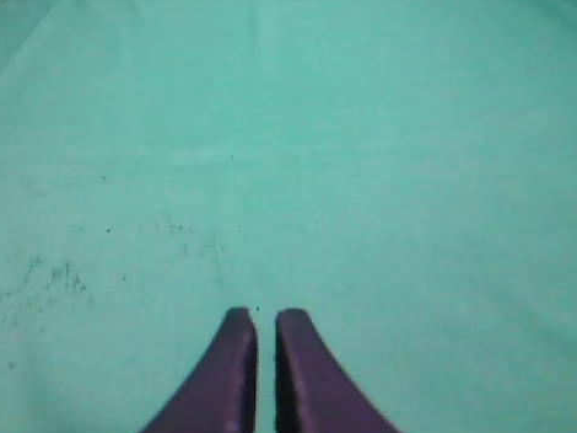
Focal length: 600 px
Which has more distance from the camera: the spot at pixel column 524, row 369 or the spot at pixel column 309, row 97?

the spot at pixel column 309, row 97

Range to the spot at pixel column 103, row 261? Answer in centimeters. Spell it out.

thirty-four centimetres

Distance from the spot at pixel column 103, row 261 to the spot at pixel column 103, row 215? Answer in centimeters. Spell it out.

four centimetres

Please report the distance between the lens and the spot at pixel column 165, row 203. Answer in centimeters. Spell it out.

thirty-seven centimetres

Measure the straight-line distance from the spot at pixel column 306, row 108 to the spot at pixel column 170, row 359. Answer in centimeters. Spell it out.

twenty-two centimetres

